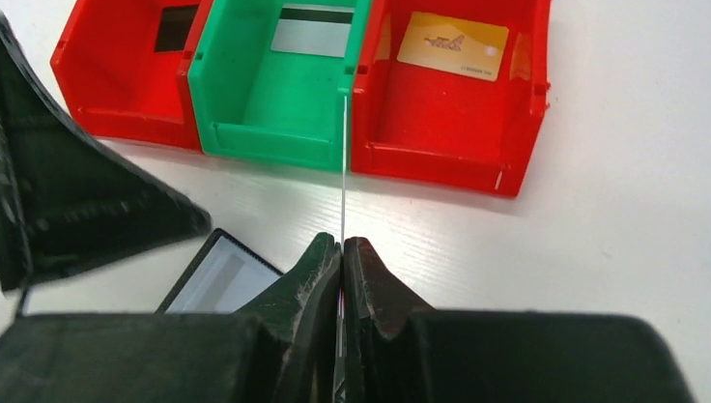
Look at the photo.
The camera is separated from the spot at (109, 47) by 13.9in.
In the depth comparison of the spot at (661, 294) and the spot at (56, 174), the closer one is the spot at (56, 174).
The photo places the spot at (39, 104) at a depth of 6.2in.
